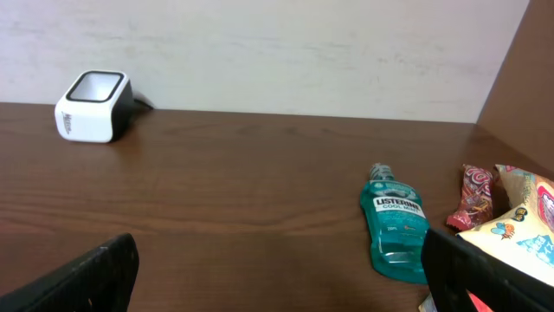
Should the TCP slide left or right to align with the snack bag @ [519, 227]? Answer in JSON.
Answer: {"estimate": "right"}
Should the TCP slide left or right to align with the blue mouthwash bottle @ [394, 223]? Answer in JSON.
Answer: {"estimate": "right"}
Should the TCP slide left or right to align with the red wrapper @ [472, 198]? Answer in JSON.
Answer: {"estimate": "right"}
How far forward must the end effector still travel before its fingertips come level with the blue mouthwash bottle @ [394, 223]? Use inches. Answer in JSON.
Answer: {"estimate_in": 6.9}
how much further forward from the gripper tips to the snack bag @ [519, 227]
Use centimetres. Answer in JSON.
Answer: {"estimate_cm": 14.7}
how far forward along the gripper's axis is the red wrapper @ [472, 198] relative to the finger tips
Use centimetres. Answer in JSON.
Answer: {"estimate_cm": 25.6}
